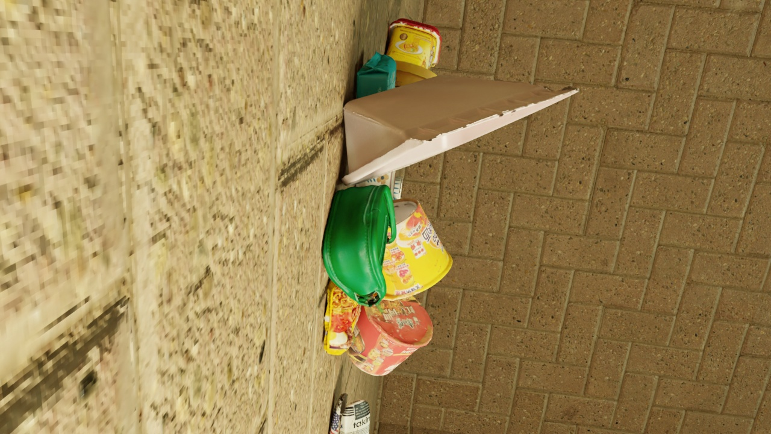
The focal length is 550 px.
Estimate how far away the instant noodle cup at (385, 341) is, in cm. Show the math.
Edges: (353, 336), (432, 336)
Real span ≈ 13.8 cm
Span in the image = 432 - 353 = 79 px
Depth = focal length · real span / span in the image = 550 · 13.8 / 79 = 96.1 cm
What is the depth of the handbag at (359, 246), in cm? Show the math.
Edges: (381, 185), (360, 304)
Real span ≈ 15.1 cm
Span in the image = √((381 - 360)² + (304 - 185)²) = 121 px
Depth = focal length · real span / span in the image = 550 · 15.1 / 121 = 68.6 cm
